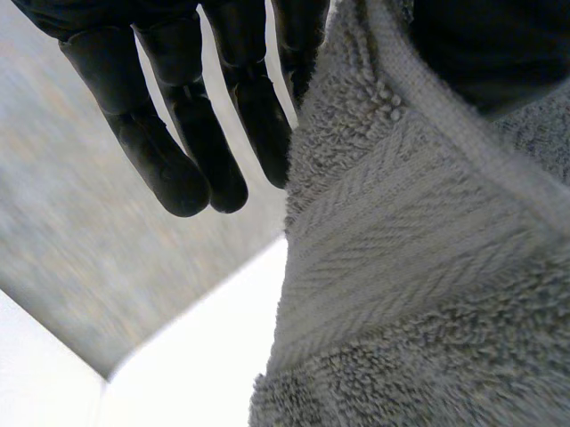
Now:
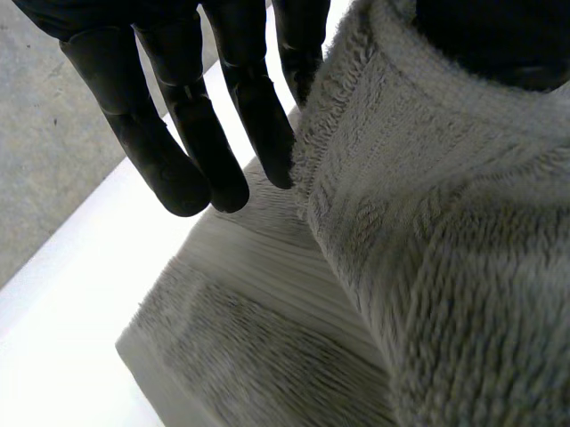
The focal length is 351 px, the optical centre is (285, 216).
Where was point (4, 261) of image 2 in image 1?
[168, 312]
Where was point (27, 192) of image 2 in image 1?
[194, 269]
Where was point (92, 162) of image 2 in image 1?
[239, 254]
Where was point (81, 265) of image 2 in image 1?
[217, 339]
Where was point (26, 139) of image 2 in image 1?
[203, 234]
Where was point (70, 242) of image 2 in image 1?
[212, 314]
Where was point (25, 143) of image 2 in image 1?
[202, 237]
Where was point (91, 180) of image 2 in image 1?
[235, 266]
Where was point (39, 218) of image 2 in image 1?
[196, 288]
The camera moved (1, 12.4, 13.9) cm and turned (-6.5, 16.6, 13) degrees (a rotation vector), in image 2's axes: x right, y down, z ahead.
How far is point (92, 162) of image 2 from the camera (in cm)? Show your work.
Same point in image 1: (239, 254)
Lens distortion: small
Corrected for the turn = (239, 254) rotated by (6.5, -16.6, -13) degrees = (136, 238)
Shift in y = 238 - 162 = 76 px
Pixels from centre = 238 - 216 = 22 px
Depth = (focal length * move down - pixels from centre * move ahead) / shift = (351 * 12.4 - 22 * 13.9) / 76 = (4352.4 - 305.8) / 76 = 4046.6 / 76 = 53.2 cm
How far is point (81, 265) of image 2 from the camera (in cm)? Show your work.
Same point in image 1: (217, 339)
Lens distortion: small
Corrected for the turn = (217, 339) rotated by (6.5, -16.6, -13) degrees = (136, 329)
Shift in y = 329 - 265 = 64 px
Pixels from centre = 329 - 216 = 113 px
Depth = (focal length * move down - pixels from centre * move ahead) / shift = (351 * 12.4 - 113 * 13.9) / 64 = (4352.4 - 1570.7) / 64 = 2781.7 / 64 = 43.5 cm
